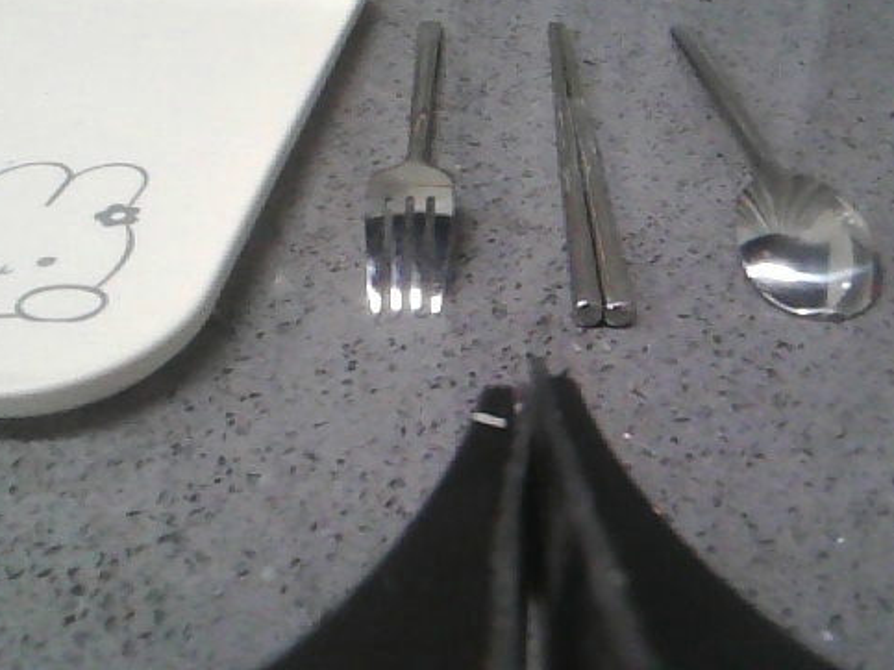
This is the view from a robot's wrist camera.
Looking from the camera, on which side of the shiny silver utensil at [602, 291] would you find the spoon at [807, 252], left or right?
[1] left
[2] right
=> 2
Sweeping a vertical line from the image's left edge toward its right, would it reach the spoon at [807, 252] before the shiny silver utensil at [602, 291]?
[1] yes
[2] no
=> 2
Scanning the photo from its right edge to its left, does the centre come after or before the tray at [124, 91]?
[1] after
[2] before
=> 2
